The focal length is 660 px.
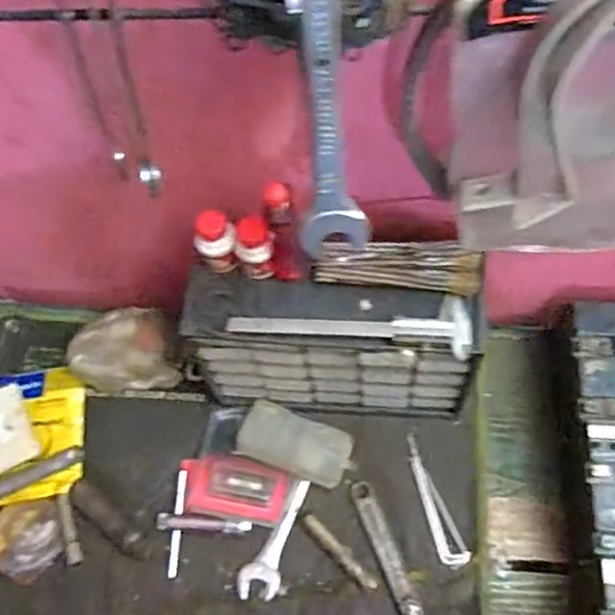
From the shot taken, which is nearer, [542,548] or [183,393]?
[542,548]

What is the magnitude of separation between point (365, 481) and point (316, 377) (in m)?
0.14

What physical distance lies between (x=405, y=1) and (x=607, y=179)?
7.84 inches

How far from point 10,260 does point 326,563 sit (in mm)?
575

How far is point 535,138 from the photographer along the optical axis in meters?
0.42

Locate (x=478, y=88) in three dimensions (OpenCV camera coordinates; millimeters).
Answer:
(113, -144, 433)

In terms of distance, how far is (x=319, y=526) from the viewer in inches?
29.60

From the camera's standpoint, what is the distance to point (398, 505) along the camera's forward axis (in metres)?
0.76

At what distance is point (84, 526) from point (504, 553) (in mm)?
481

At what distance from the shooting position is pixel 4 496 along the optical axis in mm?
787

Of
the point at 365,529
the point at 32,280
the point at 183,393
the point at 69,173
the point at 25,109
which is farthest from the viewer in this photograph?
the point at 32,280

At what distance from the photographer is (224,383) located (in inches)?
30.68

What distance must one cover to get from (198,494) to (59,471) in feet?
0.58

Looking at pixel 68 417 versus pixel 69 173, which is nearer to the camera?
pixel 69 173

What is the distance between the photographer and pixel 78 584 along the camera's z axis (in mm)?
729

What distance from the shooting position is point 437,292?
646mm

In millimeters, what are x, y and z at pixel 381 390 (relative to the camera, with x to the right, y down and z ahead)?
(84, 95, 748)

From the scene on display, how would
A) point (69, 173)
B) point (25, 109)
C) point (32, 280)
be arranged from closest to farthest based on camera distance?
point (25, 109) → point (69, 173) → point (32, 280)

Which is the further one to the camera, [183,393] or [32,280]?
[32,280]

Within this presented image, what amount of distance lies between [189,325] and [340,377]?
0.616 feet

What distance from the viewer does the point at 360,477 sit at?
772 mm

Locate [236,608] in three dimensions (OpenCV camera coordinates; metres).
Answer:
(-0.078, 0.331, 0.723)

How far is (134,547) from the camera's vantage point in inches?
28.41
